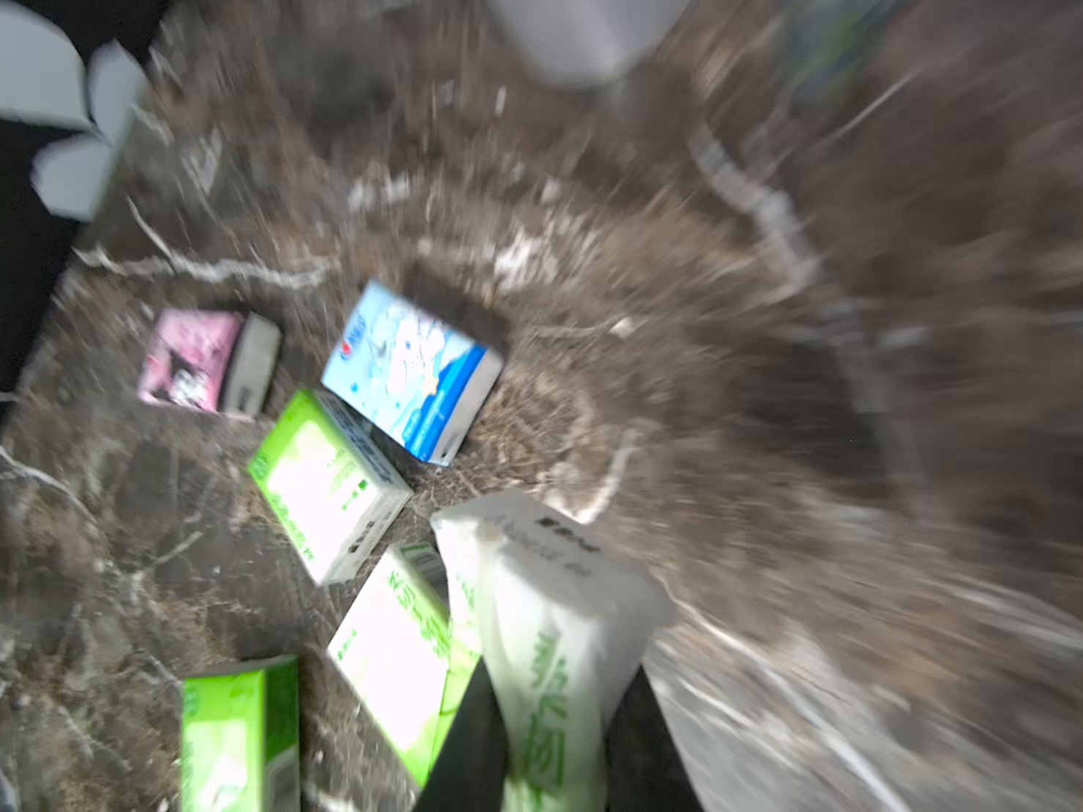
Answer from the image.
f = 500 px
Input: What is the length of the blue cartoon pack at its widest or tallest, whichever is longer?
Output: 2.9 in
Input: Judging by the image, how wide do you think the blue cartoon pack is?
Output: 2.1 in
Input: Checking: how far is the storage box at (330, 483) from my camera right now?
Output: 9.0 in
